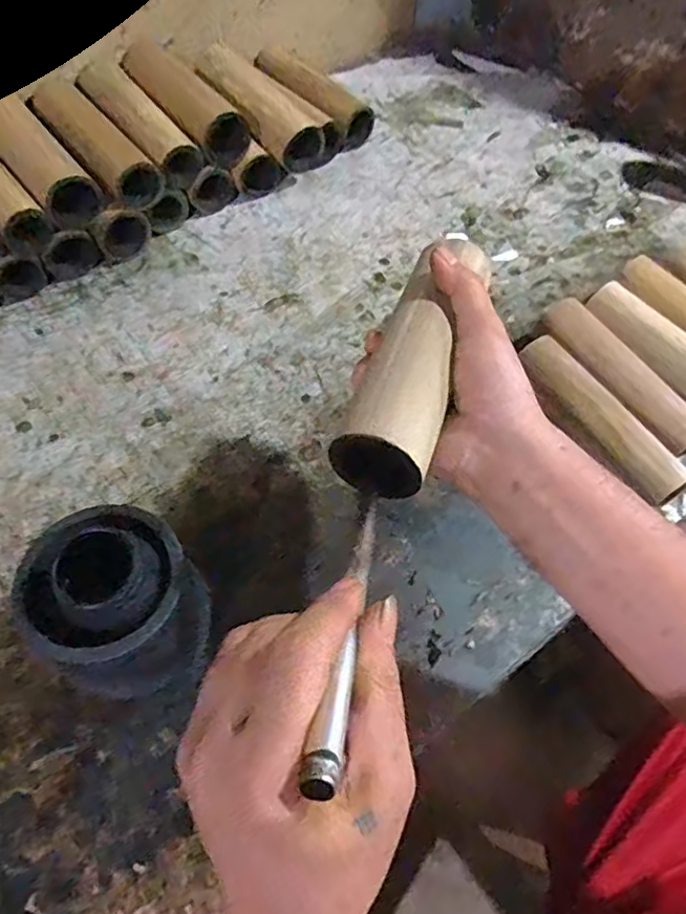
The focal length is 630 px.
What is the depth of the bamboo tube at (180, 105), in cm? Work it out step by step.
Edge pixels: (133, 44), (243, 157)
Physical span ~ 17.5 cm
Span in the image = sqrt((243 - 133)**2 + (157 - 44)**2) = 158 px
Depth = focal length * physical span / span in the image = 630 * 17.5 / 158 = 69.8 cm
